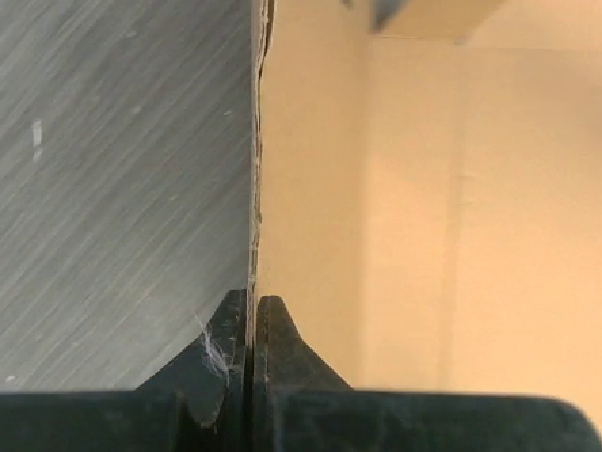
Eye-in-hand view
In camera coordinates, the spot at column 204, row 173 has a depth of 12.9 in.
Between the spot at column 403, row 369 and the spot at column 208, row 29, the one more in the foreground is the spot at column 208, row 29.
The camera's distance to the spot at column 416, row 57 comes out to 13.0 in.
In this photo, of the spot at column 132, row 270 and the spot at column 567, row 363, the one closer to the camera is the spot at column 132, row 270.
